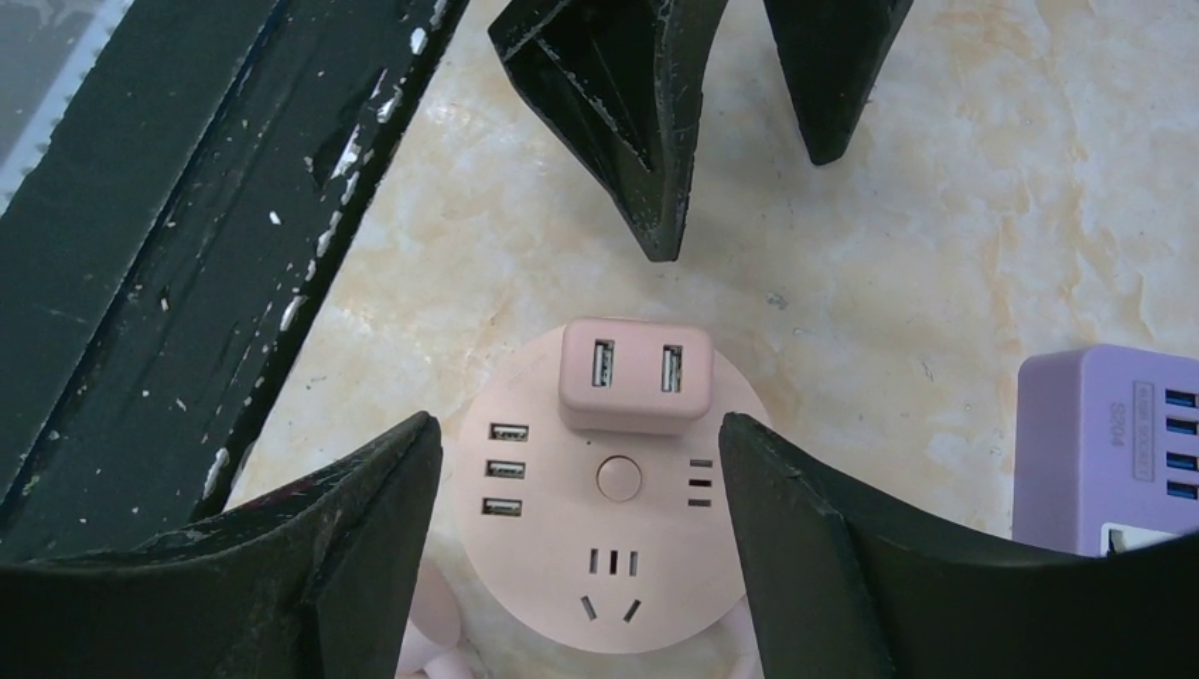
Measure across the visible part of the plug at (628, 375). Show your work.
Physical size ≈ 3.9 cm
Edges: (560, 371), (711, 382)
Apparent size = √((711 - 560)² + (382 - 371)²) = 151 px
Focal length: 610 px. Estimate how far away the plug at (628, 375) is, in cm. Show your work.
Distance from the camera = focal length × physical size / apparent size = 610 × 3.9 / 151 = 15.8 cm
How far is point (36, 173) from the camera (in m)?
0.233
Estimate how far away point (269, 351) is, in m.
0.230
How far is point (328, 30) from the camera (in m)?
0.254
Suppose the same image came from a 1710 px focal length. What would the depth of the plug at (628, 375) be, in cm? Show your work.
Distance from the camera = focal length × physical size / apparent size = 1710 × 3.9 / 151 = 44.2 cm
